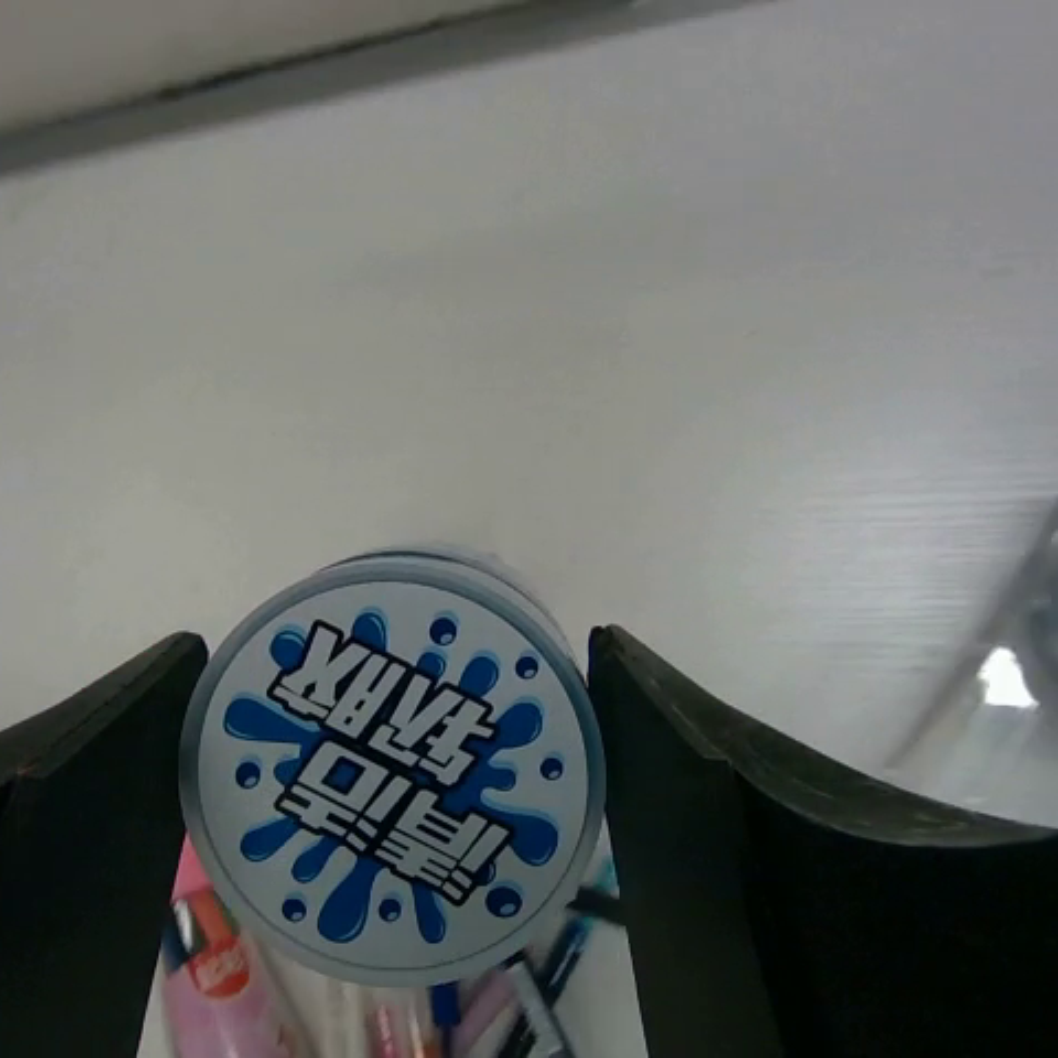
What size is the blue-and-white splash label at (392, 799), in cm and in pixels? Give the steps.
True size ≈ 6.0 cm
Endpoints: (392, 580), (392, 981)
Apparent size = 981 − 580 = 401 px
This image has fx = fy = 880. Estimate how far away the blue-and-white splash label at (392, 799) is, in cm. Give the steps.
Depth = focal length × true size ÷ apparent size = 880 × 6.0 ÷ 401 = 13.2 cm
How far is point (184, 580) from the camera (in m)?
0.425
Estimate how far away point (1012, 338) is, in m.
0.308
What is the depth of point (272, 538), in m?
0.411
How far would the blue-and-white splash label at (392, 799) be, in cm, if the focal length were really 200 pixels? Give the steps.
Depth = focal length × true size ÷ apparent size = 200 × 6.0 ÷ 401 = 3.0 cm
